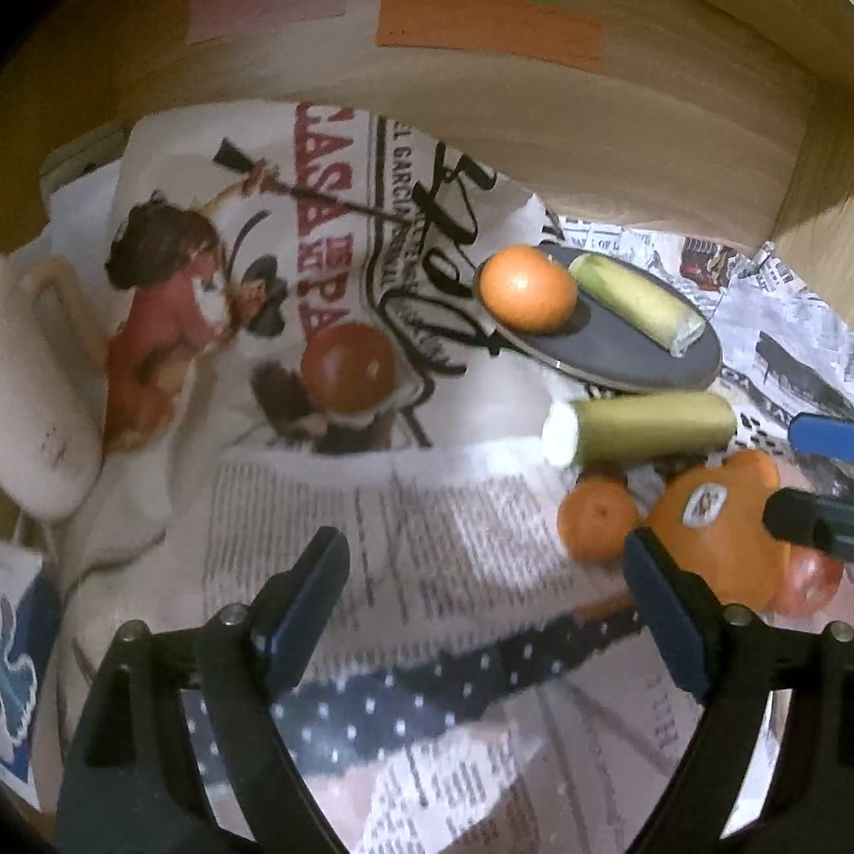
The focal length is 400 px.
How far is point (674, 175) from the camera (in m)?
0.357
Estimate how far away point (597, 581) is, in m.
0.155
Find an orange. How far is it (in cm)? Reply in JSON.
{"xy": [597, 514], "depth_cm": 15.0}
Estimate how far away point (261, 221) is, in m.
0.209
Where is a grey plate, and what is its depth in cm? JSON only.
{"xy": [601, 348], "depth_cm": 26.6}
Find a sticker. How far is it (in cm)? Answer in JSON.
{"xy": [703, 508], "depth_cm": 12.9}
